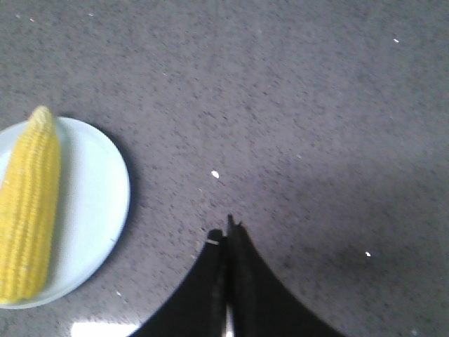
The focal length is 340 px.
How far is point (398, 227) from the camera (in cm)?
30.8
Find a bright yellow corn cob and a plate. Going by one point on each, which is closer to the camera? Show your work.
Bright yellow corn cob: at (30, 185), depth ≈ 30.7 cm
Plate: at (94, 187), depth ≈ 34.2 cm
Compare the depths: 30.7 < 34.2
Answer: bright yellow corn cob
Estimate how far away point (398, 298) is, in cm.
29.0
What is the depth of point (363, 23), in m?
0.380
